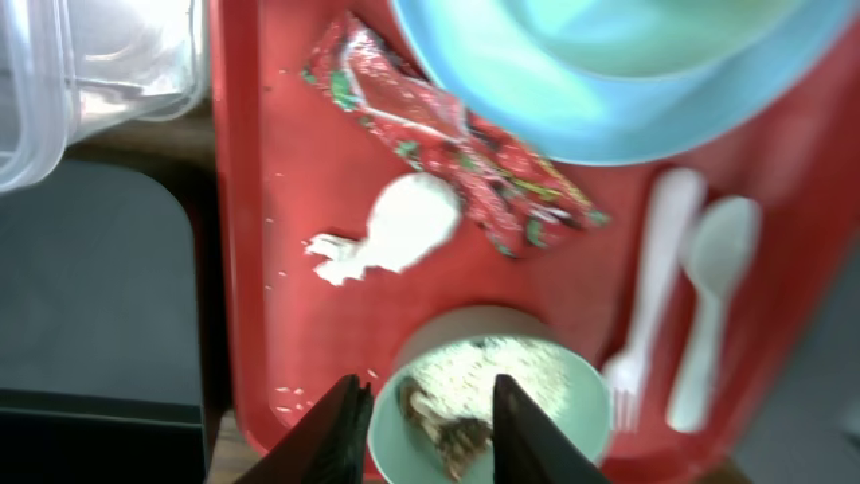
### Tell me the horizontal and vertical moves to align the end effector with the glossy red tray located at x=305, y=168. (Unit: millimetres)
Lining the jaws up with the glossy red tray requires a translation of 58 mm to the left and 14 mm up.

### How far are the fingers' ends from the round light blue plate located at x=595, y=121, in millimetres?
From the end effector fingertips to the round light blue plate it is 153 mm.

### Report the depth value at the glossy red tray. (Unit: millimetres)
The glossy red tray is at a depth of 204 mm.

